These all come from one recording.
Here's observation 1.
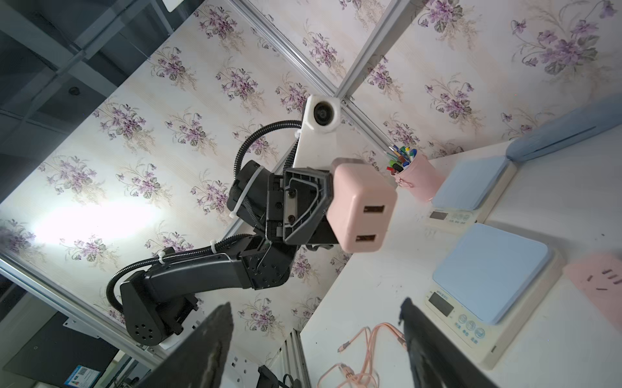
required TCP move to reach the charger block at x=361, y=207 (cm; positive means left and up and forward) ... -2.8, 2.3, 4.9
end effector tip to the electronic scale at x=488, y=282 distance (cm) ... 33.5
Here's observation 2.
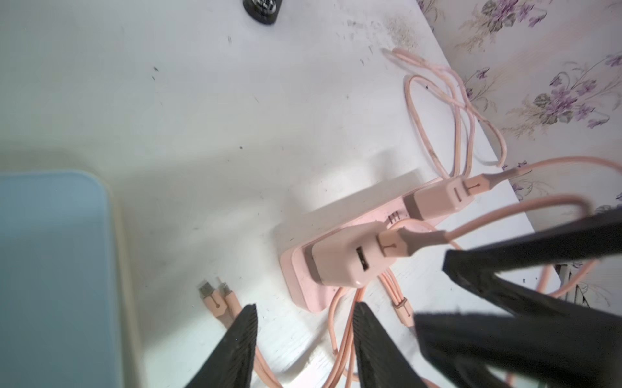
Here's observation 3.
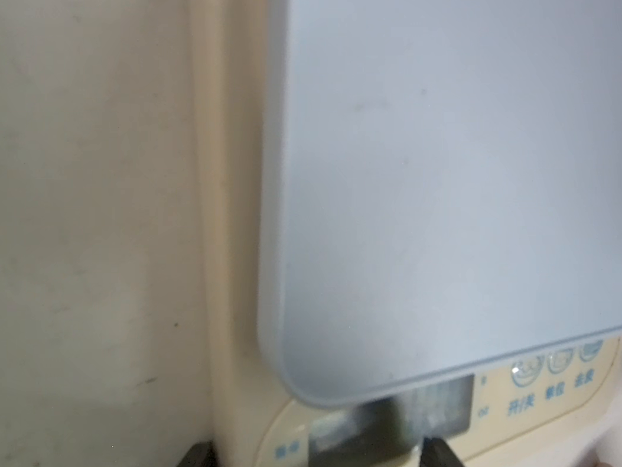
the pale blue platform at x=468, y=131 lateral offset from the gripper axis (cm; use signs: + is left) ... -2.4
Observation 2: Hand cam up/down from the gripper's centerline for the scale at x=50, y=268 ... up
